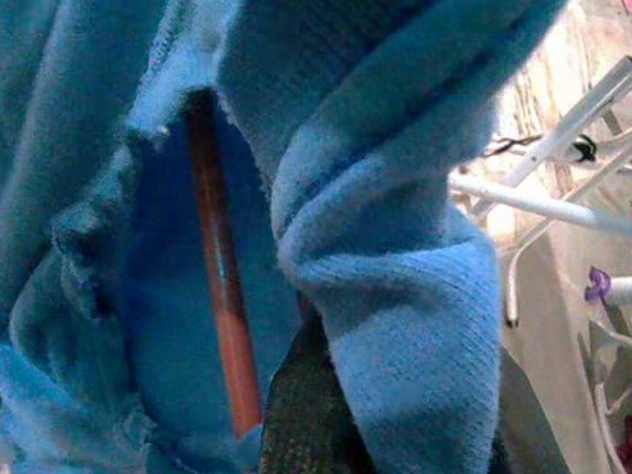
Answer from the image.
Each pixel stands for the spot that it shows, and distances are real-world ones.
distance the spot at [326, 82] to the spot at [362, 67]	0.2 inches.
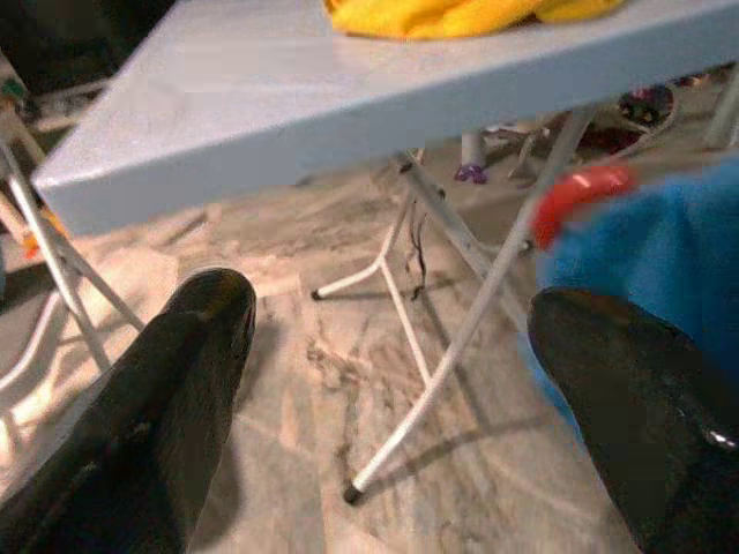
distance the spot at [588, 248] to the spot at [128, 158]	11.4 inches.
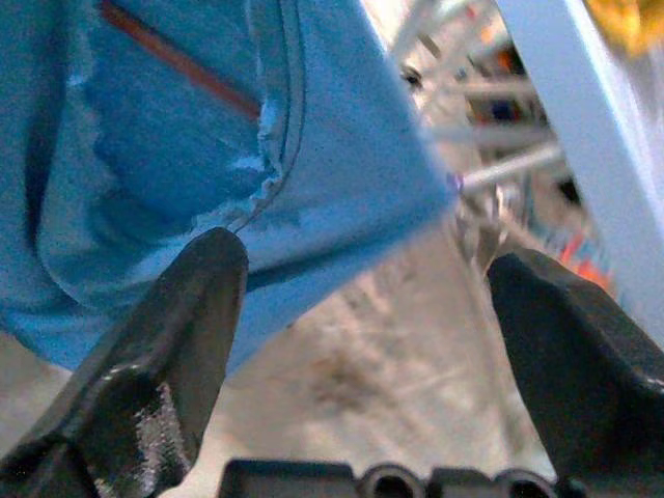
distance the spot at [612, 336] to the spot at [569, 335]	0.3 inches.
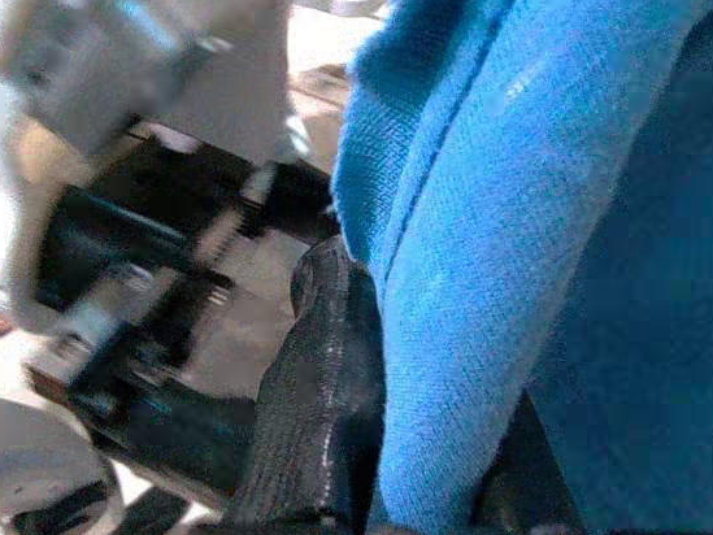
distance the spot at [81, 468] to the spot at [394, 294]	17.9 inches.
